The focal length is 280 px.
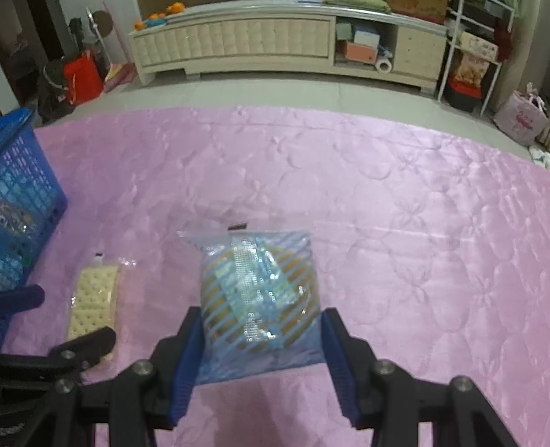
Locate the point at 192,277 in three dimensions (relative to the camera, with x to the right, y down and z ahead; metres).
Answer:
(-0.064, 0.041, 0.210)

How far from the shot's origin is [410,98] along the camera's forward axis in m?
1.208

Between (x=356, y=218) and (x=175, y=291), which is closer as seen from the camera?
(x=175, y=291)

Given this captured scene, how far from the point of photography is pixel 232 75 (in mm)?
1370

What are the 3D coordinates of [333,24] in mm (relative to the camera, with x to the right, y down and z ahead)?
(289, -952, 1073)

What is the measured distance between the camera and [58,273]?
0.691 feet

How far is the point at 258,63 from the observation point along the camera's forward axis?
1.299m

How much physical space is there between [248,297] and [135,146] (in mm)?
294

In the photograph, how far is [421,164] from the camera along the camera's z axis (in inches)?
11.10

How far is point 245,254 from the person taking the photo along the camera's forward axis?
0.136 metres

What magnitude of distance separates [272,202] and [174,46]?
1.475 metres

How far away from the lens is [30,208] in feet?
0.670

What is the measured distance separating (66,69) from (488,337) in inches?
84.13

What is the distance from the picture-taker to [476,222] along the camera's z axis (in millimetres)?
233

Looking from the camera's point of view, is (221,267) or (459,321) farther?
(459,321)

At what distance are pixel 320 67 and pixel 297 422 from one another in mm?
1478

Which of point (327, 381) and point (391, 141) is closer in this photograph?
point (327, 381)

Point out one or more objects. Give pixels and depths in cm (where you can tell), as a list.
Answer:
- blue-striped snack bag (258, 292): 12.3 cm
- blue basket (2, 223)
- long pale cabinet (261, 40): 119.4 cm
